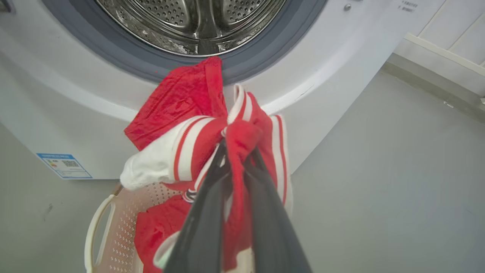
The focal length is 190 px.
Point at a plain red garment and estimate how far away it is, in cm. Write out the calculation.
Position in the image: (187, 97)
Endpoints: (133, 119), (222, 83)
Size in the image = √((222 − 133)² + (119 − 83)²) = 96 px
Actual size ≈ 15.5 cm
Distance = focal length × actual size / size in the image = 190 × 15.5 / 96 = 30.7 cm
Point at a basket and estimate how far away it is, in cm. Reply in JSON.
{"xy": [116, 259], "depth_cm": 31.3}
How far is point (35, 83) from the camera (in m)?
0.241
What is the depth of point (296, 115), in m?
0.350
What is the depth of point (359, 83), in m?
0.309
